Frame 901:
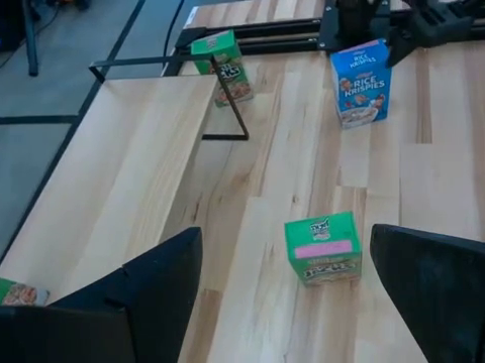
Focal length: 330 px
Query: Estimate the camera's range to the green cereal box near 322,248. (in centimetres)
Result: It's about 31.8 cm away.
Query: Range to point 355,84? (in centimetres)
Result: Around 44.9 cm.
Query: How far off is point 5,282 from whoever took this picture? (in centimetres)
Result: 30.3 cm, roughly.
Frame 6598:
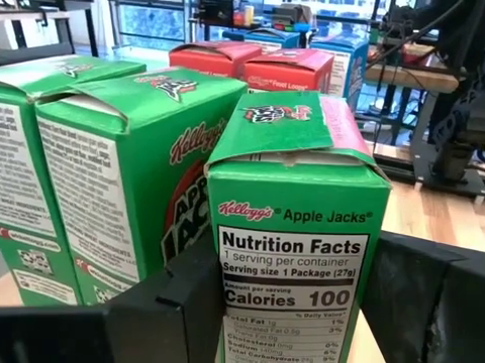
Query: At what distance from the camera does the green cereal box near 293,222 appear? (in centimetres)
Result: Depth: 7.8 cm.
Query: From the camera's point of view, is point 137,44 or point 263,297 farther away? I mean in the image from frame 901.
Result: Looks like point 137,44.
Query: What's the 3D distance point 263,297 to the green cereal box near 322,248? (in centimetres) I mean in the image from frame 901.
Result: About 15.3 cm, straight-line.
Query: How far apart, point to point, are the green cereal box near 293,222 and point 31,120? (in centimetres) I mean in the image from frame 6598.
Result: It's about 10.3 cm.
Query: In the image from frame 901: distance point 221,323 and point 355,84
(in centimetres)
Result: Looks like 37.2 cm.
